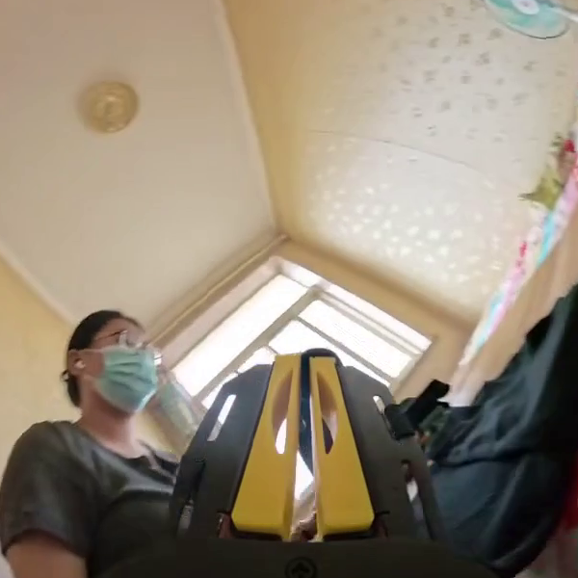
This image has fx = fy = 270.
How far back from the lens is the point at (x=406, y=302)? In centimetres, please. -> Roughly 295.4 cm from the viewpoint.
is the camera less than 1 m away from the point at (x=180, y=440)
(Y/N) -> N.
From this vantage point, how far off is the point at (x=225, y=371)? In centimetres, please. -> About 308.7 cm from the camera.
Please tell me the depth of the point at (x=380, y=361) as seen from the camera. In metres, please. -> Maybe 2.832 m.
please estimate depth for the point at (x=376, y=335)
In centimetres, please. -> Around 306.9 cm.
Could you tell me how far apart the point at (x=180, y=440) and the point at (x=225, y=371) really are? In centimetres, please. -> 99.0 cm or so.
